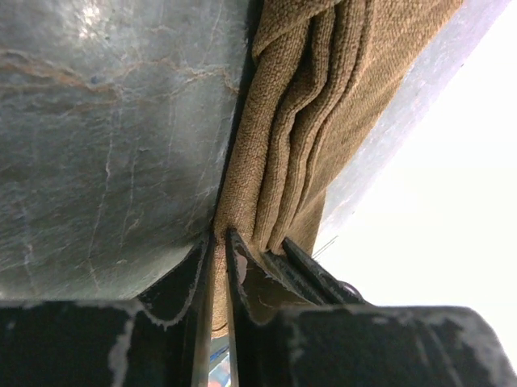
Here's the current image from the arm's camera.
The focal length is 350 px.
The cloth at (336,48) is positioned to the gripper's right.
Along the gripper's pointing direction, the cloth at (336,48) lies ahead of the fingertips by 0.3 in.
